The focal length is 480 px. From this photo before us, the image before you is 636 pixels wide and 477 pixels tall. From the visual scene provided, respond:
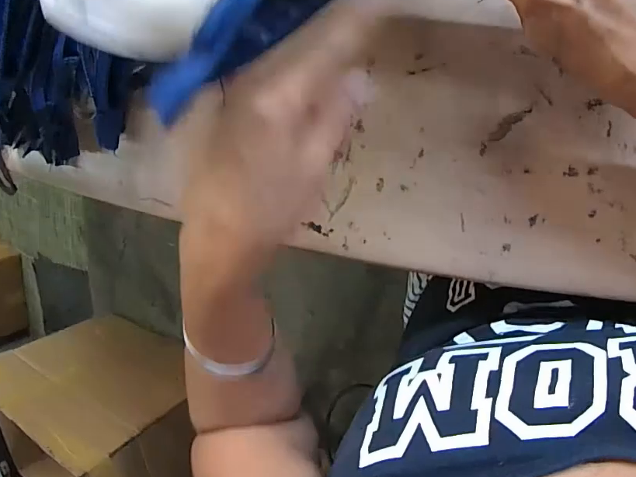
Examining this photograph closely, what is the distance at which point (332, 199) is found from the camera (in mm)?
302

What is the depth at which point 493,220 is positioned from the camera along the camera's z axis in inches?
10.36

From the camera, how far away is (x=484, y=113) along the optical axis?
0.822ft

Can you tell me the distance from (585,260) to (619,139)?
7.4 cm

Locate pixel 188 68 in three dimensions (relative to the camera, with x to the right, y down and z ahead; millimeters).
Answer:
(-50, -59, 164)

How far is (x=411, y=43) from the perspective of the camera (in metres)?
0.259

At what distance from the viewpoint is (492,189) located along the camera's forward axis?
0.848 feet

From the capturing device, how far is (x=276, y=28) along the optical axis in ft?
0.739

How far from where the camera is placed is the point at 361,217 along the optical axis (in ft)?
0.974

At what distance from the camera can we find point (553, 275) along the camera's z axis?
254mm

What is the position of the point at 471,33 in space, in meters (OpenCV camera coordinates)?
(0.084, -0.117, 0.244)

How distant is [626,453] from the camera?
0.522 ft

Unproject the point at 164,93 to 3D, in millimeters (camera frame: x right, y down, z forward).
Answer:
(-60, -51, 168)
